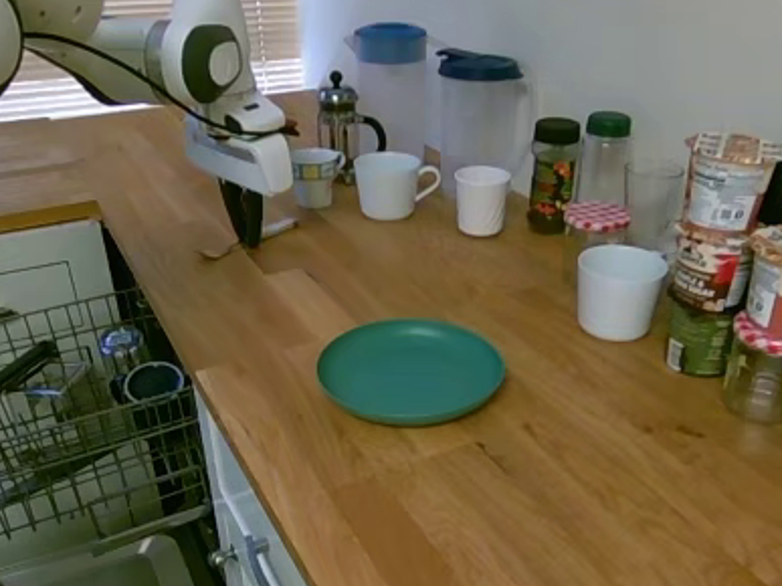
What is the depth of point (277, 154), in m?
1.00
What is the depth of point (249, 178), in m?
1.04
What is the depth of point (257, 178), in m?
1.02
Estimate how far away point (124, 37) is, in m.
0.89
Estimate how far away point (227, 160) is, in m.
1.06
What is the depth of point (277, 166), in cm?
100.8
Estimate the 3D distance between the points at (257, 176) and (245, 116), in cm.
7.7
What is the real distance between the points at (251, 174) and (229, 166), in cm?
5.1
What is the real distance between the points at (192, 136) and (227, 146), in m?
0.08
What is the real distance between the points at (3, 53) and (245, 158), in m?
0.49
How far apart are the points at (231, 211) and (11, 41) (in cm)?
57.4
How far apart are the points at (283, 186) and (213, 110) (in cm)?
12.6
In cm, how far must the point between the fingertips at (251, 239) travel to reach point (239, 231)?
2.1
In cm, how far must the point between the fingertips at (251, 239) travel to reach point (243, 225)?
2.4
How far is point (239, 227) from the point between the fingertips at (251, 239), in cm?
2.4
